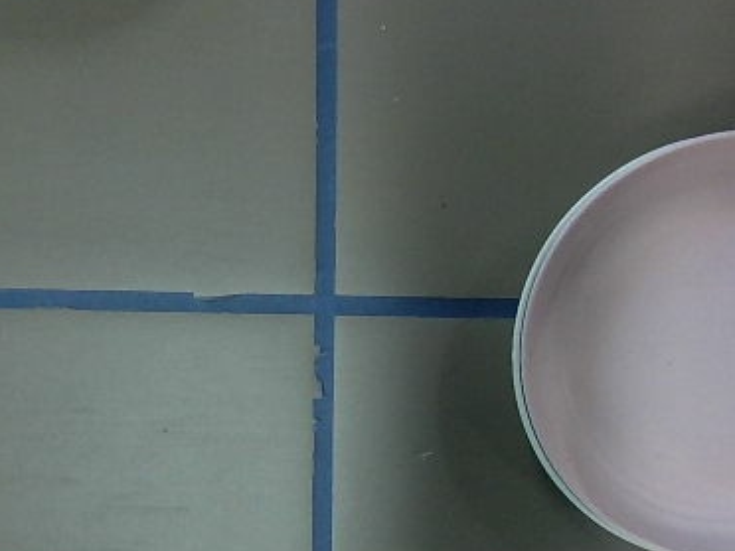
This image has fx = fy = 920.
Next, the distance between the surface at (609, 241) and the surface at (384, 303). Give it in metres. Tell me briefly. They're about 0.111 m apart.
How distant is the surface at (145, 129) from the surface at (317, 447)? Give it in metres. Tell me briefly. Estimated: 0.175 m.
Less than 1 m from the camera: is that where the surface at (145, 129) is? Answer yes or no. yes
